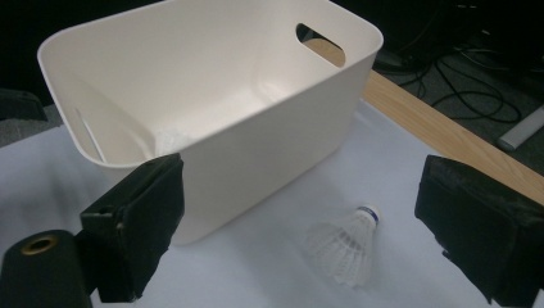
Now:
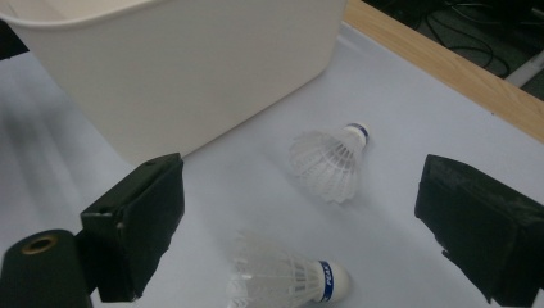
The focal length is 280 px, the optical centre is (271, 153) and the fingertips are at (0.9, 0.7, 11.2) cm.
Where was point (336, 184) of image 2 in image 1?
[348, 265]
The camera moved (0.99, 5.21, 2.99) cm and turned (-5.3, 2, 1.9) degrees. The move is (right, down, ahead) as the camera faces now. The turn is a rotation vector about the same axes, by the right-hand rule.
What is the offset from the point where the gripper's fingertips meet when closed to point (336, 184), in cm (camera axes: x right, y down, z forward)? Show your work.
Match in image 1: (348, 265)
Lens distortion: small
With the camera's turn undone = (348, 265) rotated by (5.3, -2, -1.9) degrees = (338, 233)
Shift in y = 233 − 184 = 49 px
Pixels from centre = 233 − 153 = 80 px
Depth = (focal length × move down − pixels from centre × move ahead) / shift = (280 × 5.21 − 80 × 2.99) / 49 = (1458.8 − 239.2) / 49 = 1219.6 / 49 = 24.9 cm
Right of the camera = (x − centre x) × depth / focal length = (336 − 271) × 24.9 / 280 = 5.8 cm
Down from the camera = (y − centre y) × depth / focal length = (184 − 153) × 24.9 / 280 = 2.8 cm
Offset = (right, down, depth) − fingertips = (5.8, 2.8, 24.9) − (0.9, 0.7, 11.2) = (4.9, 2.1, 13.7) cm
Between the fingers? no
